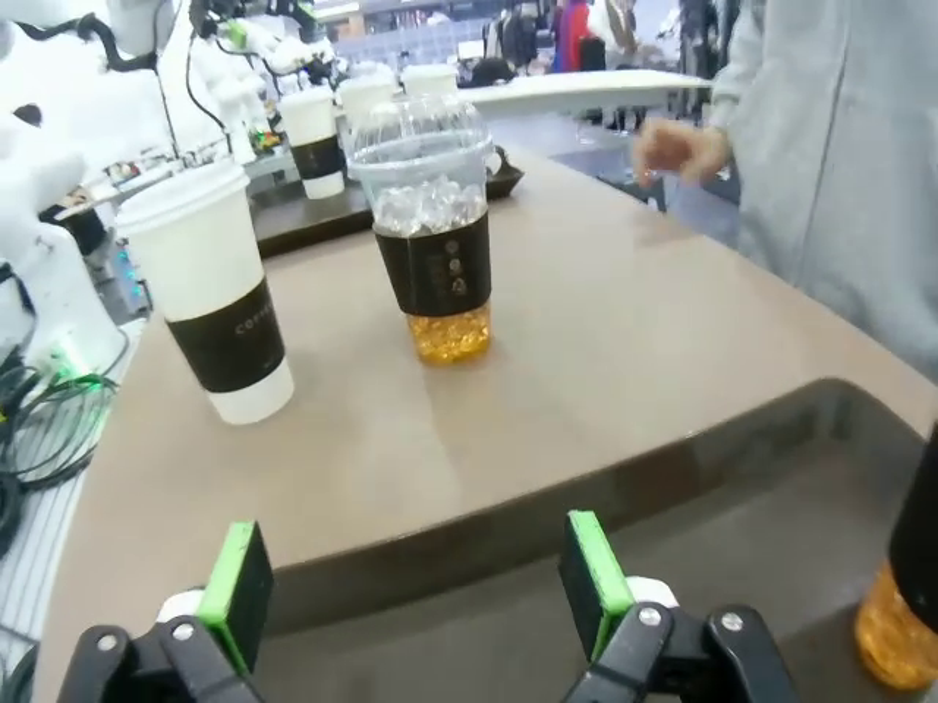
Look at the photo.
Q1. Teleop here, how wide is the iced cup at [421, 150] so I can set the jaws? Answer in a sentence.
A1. The iced cup at [421, 150] is roughly 70 mm across.

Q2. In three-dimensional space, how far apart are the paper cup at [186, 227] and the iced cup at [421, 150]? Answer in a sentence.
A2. The distance from the paper cup at [186, 227] to the iced cup at [421, 150] is 139 mm.

